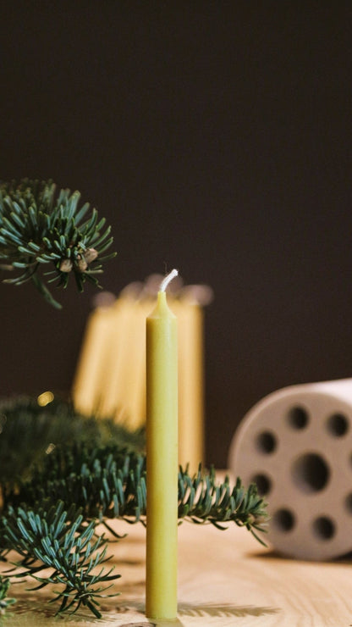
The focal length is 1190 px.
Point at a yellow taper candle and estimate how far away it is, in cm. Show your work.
Position in the image: (161, 461)
Edge pixels: (161, 618), (173, 270)
Apparent span = √((173 − 161)² + (618 − 270)²) = 348 px
True span ≈ 13.4 cm
Depth = focal length × true span ÷ apparent span = 1190 × 13.4 ÷ 348 = 45.8 cm
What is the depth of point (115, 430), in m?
0.649
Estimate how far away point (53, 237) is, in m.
0.460
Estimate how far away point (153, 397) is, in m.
0.459
